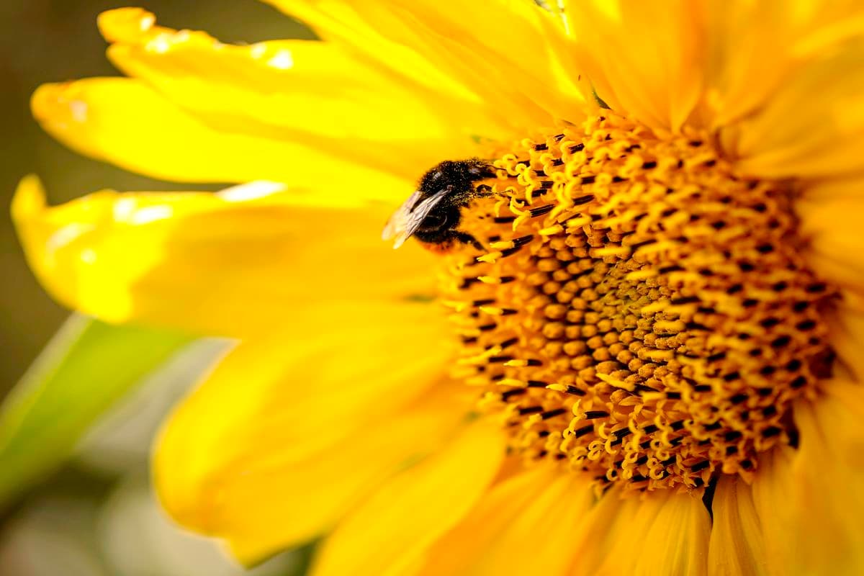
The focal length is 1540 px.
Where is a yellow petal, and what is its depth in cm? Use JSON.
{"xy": [212, 256], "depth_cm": 21.1}
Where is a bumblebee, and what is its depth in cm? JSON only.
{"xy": [440, 204], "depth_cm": 18.8}
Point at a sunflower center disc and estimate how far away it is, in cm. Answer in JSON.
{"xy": [638, 307], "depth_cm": 18.3}
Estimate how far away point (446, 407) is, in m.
0.211
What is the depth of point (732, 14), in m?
0.162
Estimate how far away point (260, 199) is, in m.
0.208
